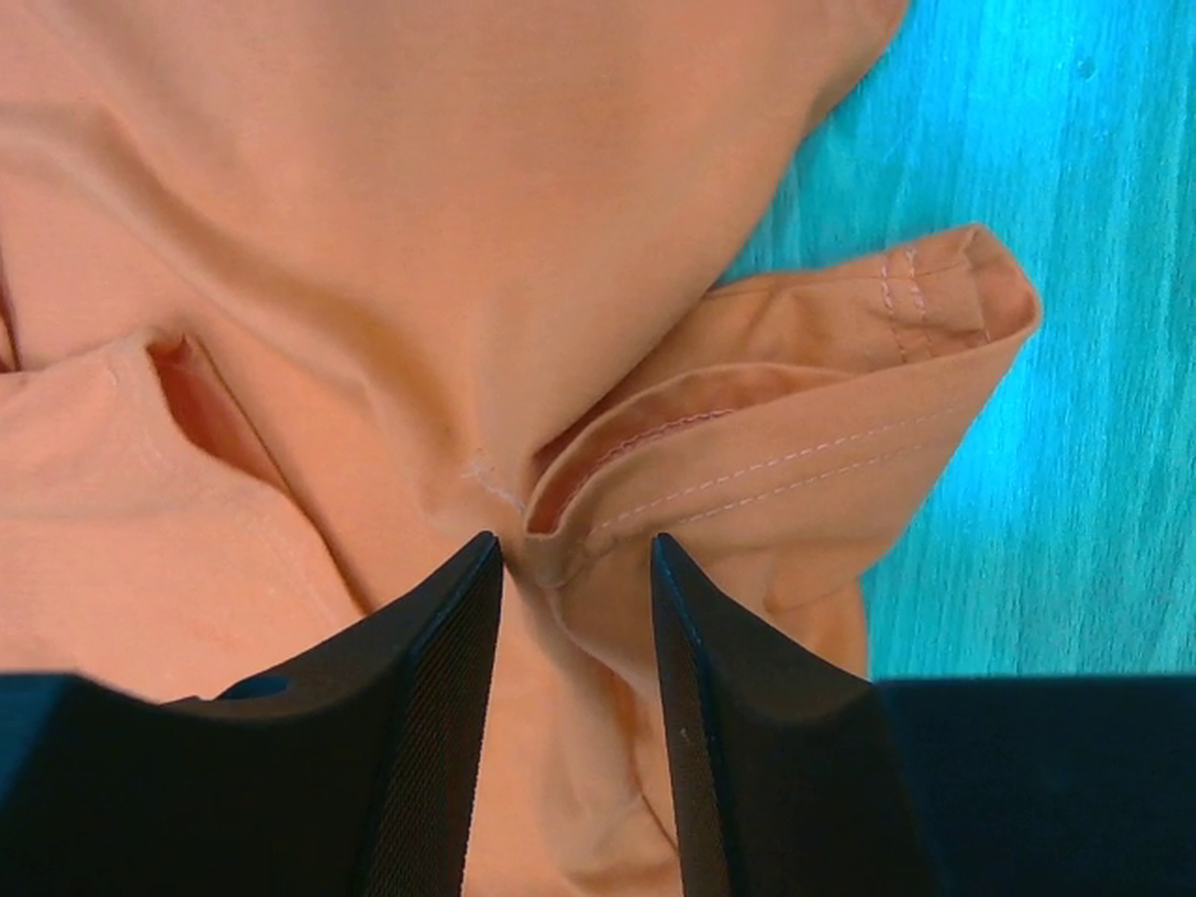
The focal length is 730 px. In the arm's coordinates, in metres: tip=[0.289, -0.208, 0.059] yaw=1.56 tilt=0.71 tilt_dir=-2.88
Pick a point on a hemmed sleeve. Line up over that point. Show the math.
Hemmed sleeve: pixel (785, 430)
Spot straight below the gripper: (574, 538)
Error right in the image ≈ 0.041 m
Error up in the image ≈ 0.021 m
Image right, in the arm's axes = (cos(yaw), sin(yaw)) = (cos(1.56), sin(1.56)) = (0.011, 1.000)
Image up, in the arm's axes = (-sin(yaw), cos(yaw)) = (-1.000, 0.011)
Move = error right * image right + error up * image up = 0.041 * (0.011, 1.000) + 0.021 * (-1.000, 0.011) = (-0.021, 0.041) m
New position = tip + move = (0.289, -0.208) + (-0.021, 0.041) = (0.268, -0.167) m
Distance to move = sqrt((-0.021)^2 + 0.041^2) = 0.046 m
Lined up already (within 0.02 m)? 0.046 >= 0.02, so no
